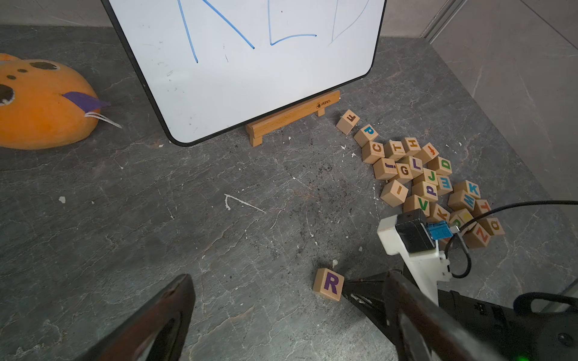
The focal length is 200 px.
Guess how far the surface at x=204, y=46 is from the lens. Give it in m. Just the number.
0.234

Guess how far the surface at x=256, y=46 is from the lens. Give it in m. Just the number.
0.269

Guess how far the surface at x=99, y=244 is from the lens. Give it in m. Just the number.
0.252

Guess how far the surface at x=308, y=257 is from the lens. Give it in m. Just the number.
0.305

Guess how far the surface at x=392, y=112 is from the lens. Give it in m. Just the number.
0.494

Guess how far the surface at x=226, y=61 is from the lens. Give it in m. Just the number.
0.256

